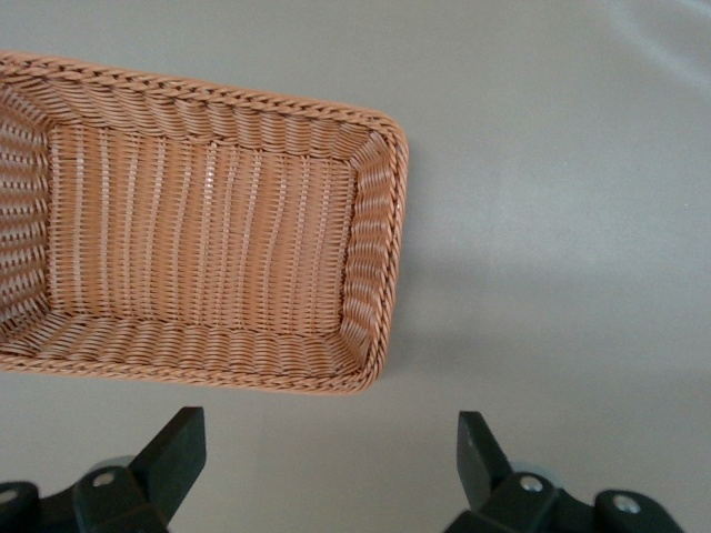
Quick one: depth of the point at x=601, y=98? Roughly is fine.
44cm.
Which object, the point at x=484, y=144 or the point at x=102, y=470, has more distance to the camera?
The farther one is the point at x=484, y=144.
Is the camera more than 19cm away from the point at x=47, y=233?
yes
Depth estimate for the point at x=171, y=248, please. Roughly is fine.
It's 40cm away.
